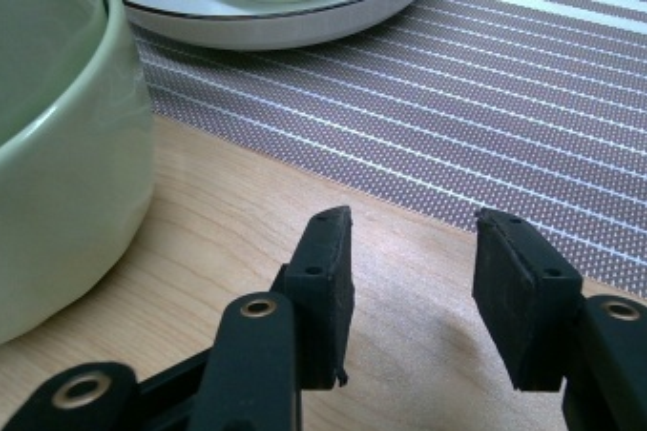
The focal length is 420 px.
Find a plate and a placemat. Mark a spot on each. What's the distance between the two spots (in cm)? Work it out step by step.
Plate: at (226, 23), depth ~ 15.4 cm
Placemat: at (548, 109), depth ~ 17.2 cm
Gap in the image plane ~ 13.1 cm
Depth gap = 17.2 - 15.4 = 1.8 cm
Distance = sqrt(gap in the image plane**2 + depth gap**2) = sqrt(13.1**2 + 1.8**2) = 13.2 cm
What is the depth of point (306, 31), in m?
0.165
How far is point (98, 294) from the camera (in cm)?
12.3
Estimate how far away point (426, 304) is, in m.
0.122
